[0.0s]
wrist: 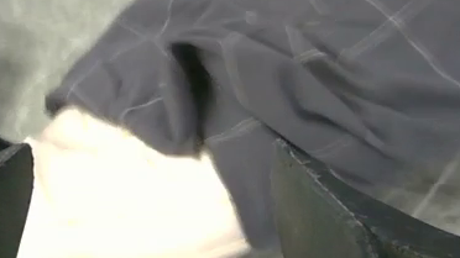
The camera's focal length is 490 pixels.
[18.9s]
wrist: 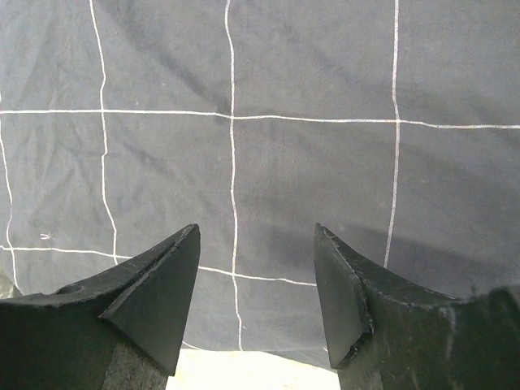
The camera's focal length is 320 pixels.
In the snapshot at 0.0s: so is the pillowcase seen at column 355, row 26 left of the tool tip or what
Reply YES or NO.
NO.

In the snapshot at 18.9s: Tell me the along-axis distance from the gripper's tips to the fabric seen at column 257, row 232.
~0.024 meters.

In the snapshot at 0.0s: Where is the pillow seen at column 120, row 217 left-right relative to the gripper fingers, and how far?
Left 0.022 meters.

